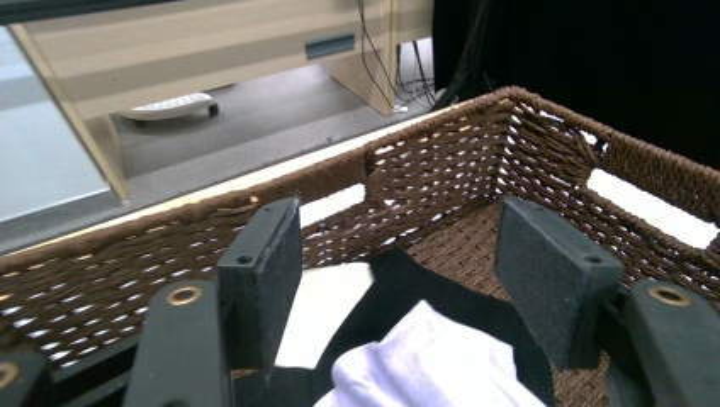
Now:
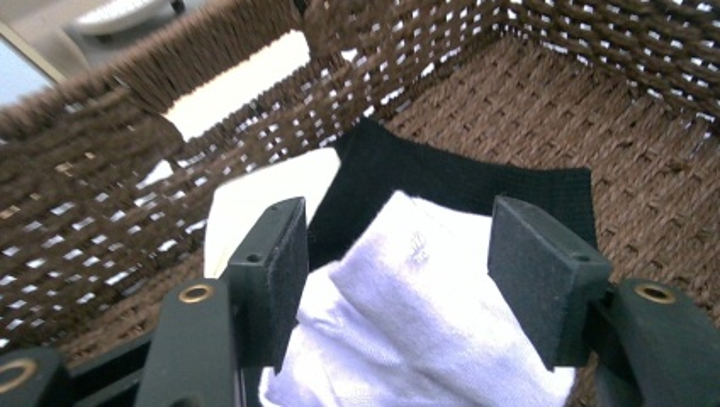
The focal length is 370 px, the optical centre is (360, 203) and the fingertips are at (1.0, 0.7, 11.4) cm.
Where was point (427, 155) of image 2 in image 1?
[435, 279]
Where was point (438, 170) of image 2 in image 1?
[443, 291]
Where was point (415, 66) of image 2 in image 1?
[429, 214]
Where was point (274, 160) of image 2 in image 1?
[320, 264]
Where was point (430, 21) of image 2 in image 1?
[444, 188]
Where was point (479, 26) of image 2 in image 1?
[475, 194]
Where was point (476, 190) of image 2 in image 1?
[467, 310]
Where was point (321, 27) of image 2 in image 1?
[377, 184]
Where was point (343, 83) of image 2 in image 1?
[381, 220]
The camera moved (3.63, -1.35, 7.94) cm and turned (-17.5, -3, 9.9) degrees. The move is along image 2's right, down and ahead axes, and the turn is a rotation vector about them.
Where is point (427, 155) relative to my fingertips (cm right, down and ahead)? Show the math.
In image 1: (435, 279)
Lens distortion: small
Corrected for the turn = (435, 279) rotated by (17.5, 3, -9.9) degrees = (457, 150)
Shift in x = 457 - 427 = 30 px
Pixels from centre = 457 - 360 = 97 px
Depth = (focal length × move right - pixels from centre × move ahead) / shift = (370 × 3.63 - 97 × 7.94) / 30 = (1343.1 - 770.18) / 30 = 572.92 / 30 = 19.1 cm
Right of the camera = (x - centre x) × depth / focal length = (427 - 360) × 19.1 / 370 = 3.5 cm
Down from the camera = (y - centre y) × depth / focal length = (155 - 203) × 19.1 / 370 = -2.5 cm
From the fingertips = (right, down, depth) - fingertips = (3.5, -2.5, 19.1) - (1.0, 0.7, 11.4) = (2.5, -3.2, 7.7) cm
Between the fingers? no
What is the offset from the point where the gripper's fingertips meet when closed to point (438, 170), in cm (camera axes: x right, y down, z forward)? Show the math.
In image 1: (443, 291)
Lens distortion: small
Corrected for the turn = (443, 291) rotated by (17.5, 3, -9.9) degrees = (466, 160)
Shift in x = 466 - 438 = 28 px
Pixels from centre = 466 - 360 = 106 px
Depth = (focal length × move right - pixels from centre × move ahead) / shift = (370 × 3.63 - 106 × 7.94) / 28 = (1343.1 - 841.64) / 28 = 501.46 / 28 = 17.9 cm
Right of the camera = (x - centre x) × depth / focal length = (438 - 360) × 17.9 / 370 = 3.8 cm
Down from the camera = (y - centre y) × depth / focal length = (170 - 203) × 17.9 / 370 = -1.6 cm
From the fingertips = (right, down, depth) - fingertips = (3.8, -1.6, 17.9) - (1.0, 0.7, 11.4) = (2.8, -2.3, 6.5) cm
Between the fingers? no
